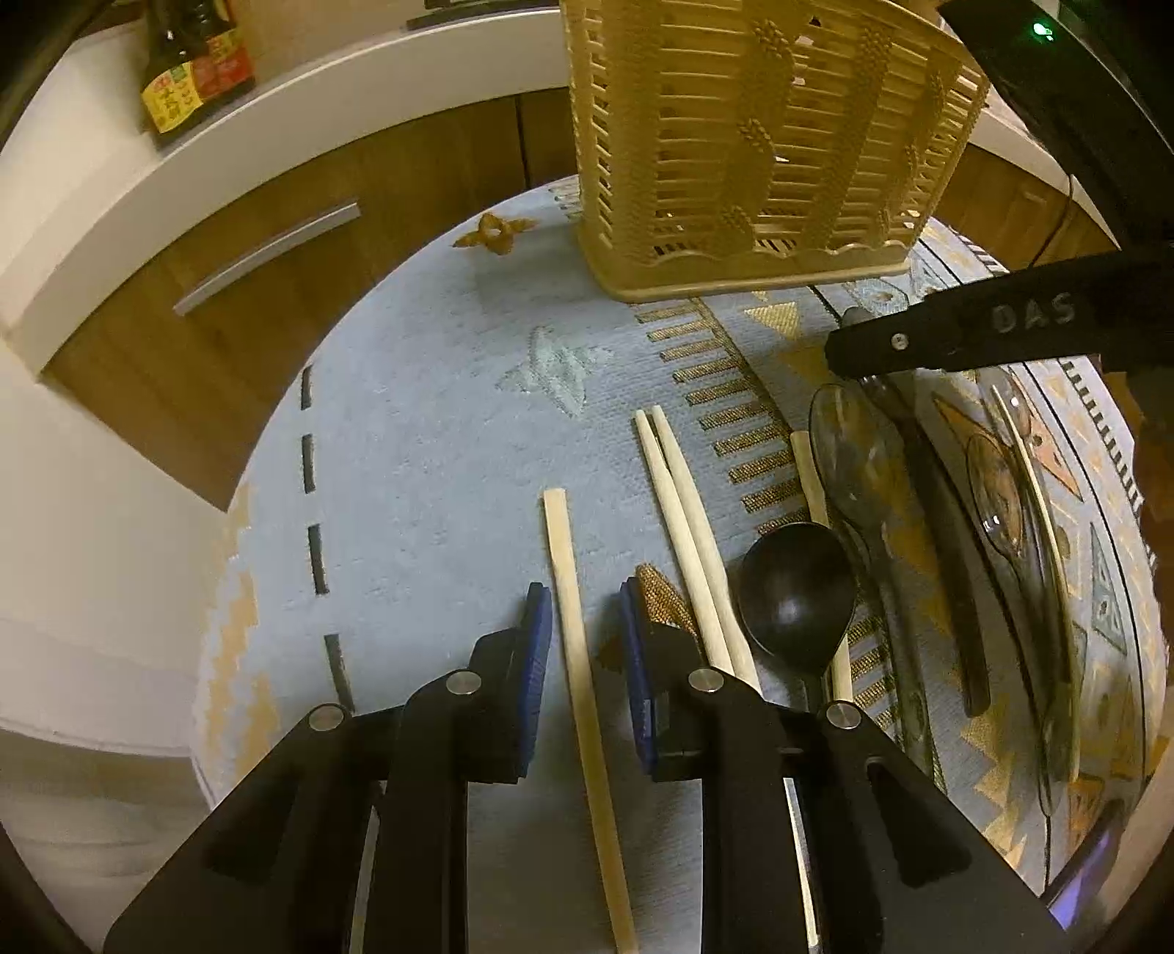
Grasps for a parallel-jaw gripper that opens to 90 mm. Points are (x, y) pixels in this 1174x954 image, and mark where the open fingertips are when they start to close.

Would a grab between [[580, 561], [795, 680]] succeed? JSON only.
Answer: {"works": false, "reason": "slips"}

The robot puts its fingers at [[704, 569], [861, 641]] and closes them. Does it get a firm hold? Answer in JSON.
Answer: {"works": true}

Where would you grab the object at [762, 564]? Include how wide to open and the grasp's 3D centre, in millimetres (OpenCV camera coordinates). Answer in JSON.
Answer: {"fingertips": [[691, 552], [879, 633]], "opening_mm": 68, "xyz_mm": [61, 32, 122]}

